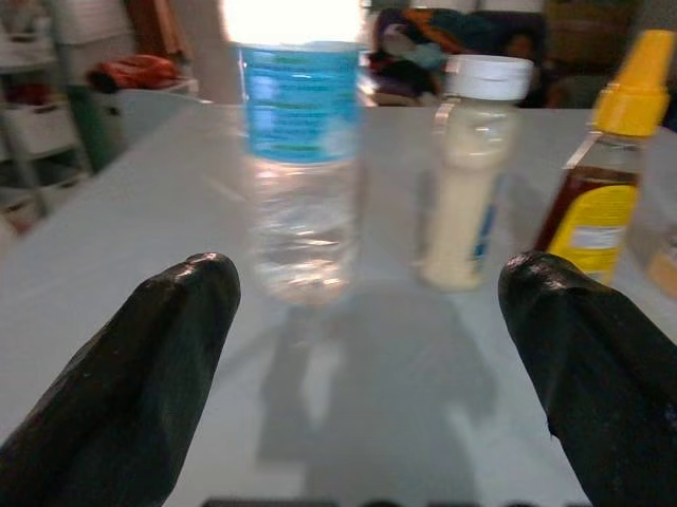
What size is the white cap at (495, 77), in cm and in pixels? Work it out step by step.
True size ≈ 4.3 cm
Edges: (447, 74), (530, 80)
Size in pixels = √((530 − 447)² + (80 − 74)²) = 83 px
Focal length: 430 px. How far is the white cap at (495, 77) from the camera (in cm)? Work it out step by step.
Depth = focal length × true size / size in pixels = 430 × 4.3 / 83 = 22.3 cm
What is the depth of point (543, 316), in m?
0.082
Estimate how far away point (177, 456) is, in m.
0.071
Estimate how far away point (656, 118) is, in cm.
22.5
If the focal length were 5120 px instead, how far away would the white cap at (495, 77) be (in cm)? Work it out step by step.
Depth = focal length × true size / size in pixels = 5120 × 4.3 / 83 = 265.3 cm
